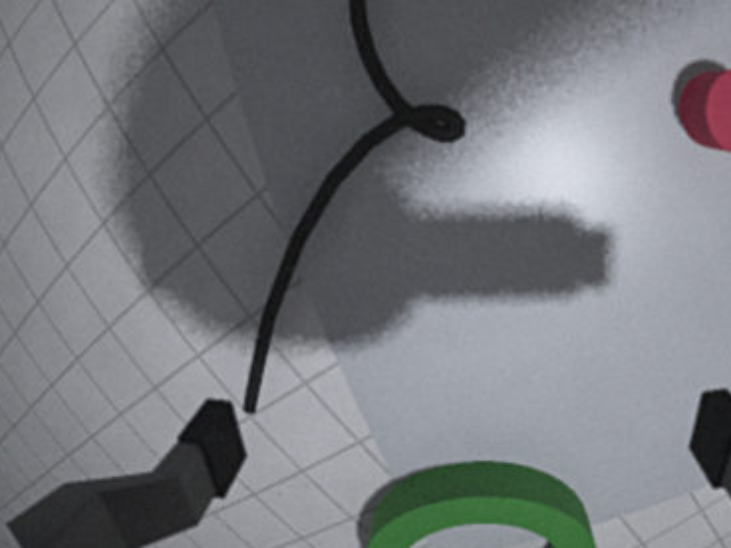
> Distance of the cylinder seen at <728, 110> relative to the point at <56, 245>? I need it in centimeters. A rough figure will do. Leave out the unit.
29
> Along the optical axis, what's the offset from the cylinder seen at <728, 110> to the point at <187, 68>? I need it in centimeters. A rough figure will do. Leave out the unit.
5
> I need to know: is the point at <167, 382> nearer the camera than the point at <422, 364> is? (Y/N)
N
